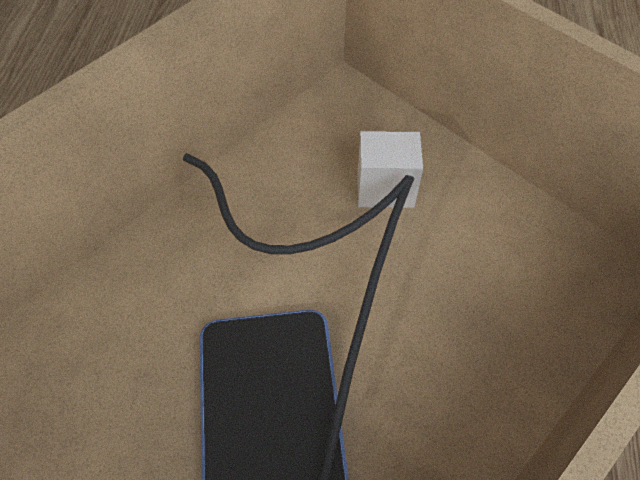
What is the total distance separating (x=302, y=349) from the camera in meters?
0.35

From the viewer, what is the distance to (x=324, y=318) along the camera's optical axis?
14.28 inches

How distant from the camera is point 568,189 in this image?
1.318 feet

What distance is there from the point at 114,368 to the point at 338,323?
13.3cm

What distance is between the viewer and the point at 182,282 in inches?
15.13

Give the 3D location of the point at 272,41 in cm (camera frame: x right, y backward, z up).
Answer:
(-3.1, -40.4, 13.1)

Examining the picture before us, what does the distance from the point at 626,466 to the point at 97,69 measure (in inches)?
13.78

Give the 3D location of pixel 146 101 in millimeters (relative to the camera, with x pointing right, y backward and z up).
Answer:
(-99, -351, 79)

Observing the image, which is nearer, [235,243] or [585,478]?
[585,478]

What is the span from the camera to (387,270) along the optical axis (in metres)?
0.39

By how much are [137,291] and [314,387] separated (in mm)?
128

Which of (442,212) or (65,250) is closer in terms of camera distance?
(65,250)

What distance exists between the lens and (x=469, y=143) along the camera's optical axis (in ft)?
1.45

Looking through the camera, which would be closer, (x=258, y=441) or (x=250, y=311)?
(x=258, y=441)

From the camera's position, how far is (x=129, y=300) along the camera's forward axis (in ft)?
1.24

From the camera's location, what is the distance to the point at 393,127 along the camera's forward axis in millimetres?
450

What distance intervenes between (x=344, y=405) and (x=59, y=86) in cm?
22.0
